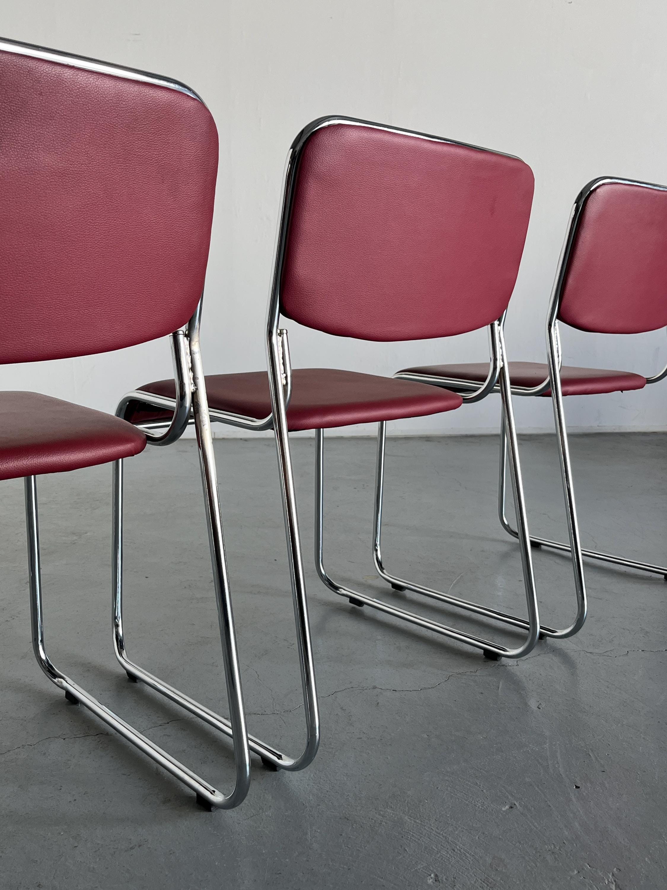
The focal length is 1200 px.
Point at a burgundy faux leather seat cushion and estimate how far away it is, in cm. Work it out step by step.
Location: (320, 397)
Edge pixels: (128, 416), (462, 400)
Apparent size = √((462 - 128)² + (416 - 400)²) = 334 px
Real size ≈ 45.0 cm
Depth = focal length × real size / apparent size = 1200 × 45.0 / 334 = 161.7 cm
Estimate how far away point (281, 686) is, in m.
1.660
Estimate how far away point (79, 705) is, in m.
1.601
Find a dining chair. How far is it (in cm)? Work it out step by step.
Location: (381, 286)
Edge pixels: (309, 699), (398, 130)
Apparent size = √((398 - 309)² + (699 - 130)²) = 576 px
Real size ≈ 73.7 cm
Depth = focal length × real size / apparent size = 1200 × 73.7 / 576 = 153.5 cm
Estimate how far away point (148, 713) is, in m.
1.579
